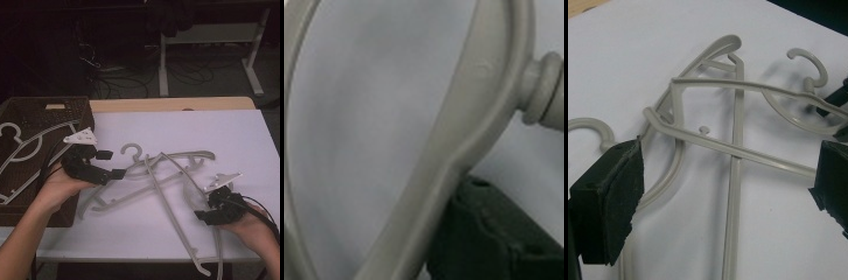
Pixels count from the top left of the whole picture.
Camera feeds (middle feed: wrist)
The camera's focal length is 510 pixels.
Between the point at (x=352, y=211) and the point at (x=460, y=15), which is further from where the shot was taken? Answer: The point at (x=460, y=15)
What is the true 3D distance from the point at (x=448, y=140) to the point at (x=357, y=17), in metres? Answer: 0.063 m
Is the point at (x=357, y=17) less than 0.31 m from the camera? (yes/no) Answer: Yes
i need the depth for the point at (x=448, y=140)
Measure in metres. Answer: 0.085 m
